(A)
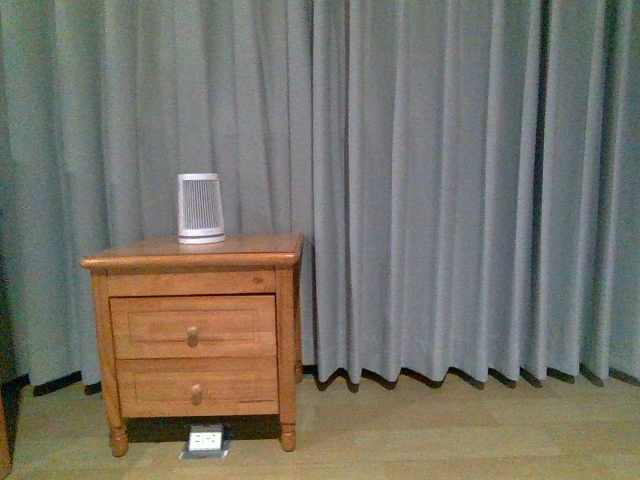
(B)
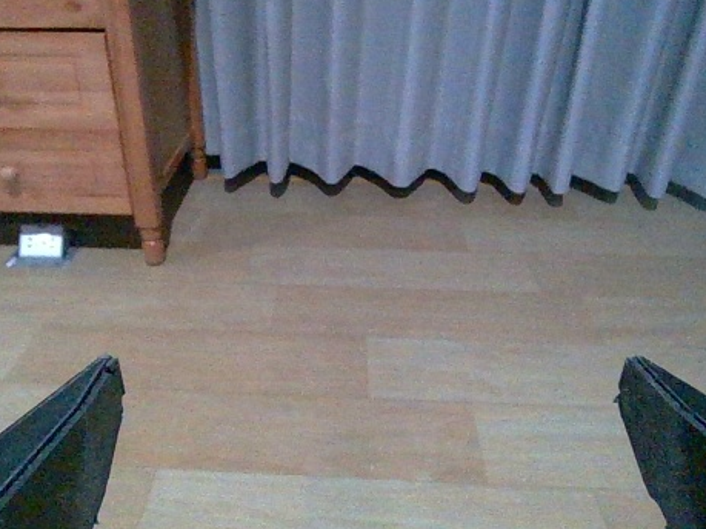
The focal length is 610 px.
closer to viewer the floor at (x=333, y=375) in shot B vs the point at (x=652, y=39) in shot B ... floor at (x=333, y=375) in shot B
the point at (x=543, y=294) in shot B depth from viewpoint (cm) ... 106.1
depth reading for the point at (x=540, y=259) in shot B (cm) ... 115.9
